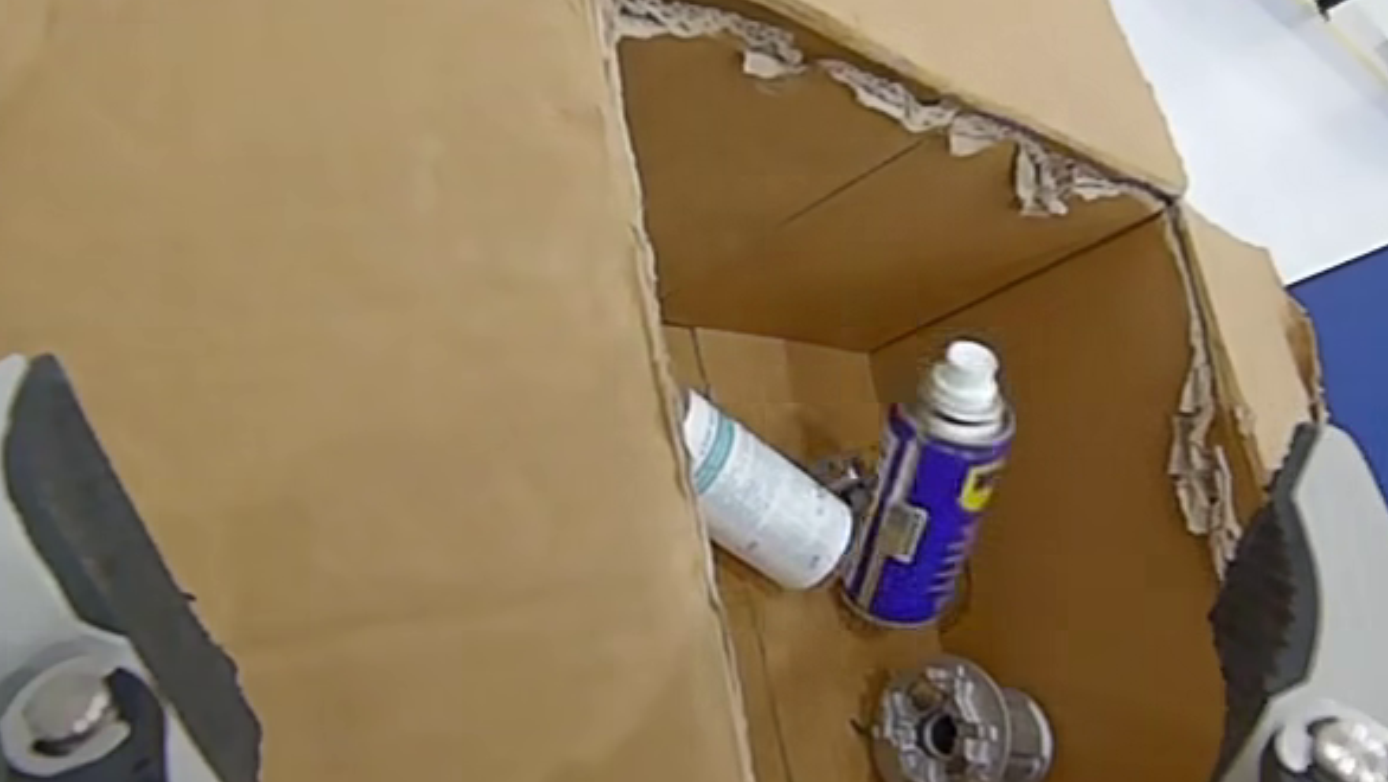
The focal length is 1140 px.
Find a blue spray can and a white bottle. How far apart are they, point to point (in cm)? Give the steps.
Blue spray can: pixel (934, 508), depth ≈ 41.5 cm
White bottle: pixel (766, 498), depth ≈ 39.2 cm
Difference in the image plane ≈ 6.3 cm
Depth difference = 41.5 - 39.2 = 2.3 cm
Total distance = √(difference in the image plane² + depth difference²) = √(6.3² + 2.3²) = 6.7 cm
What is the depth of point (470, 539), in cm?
17.3
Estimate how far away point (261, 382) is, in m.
0.166
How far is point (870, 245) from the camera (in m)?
0.408
